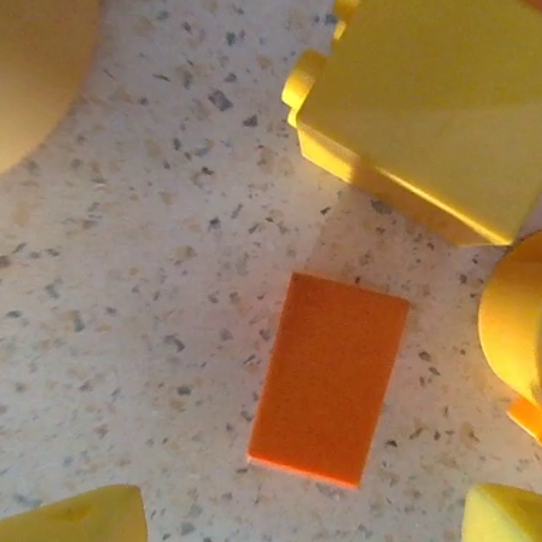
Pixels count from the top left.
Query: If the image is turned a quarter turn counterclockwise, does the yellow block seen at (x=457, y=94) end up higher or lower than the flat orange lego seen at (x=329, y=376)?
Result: higher
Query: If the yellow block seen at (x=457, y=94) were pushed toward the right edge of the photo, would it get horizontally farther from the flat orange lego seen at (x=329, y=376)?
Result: yes
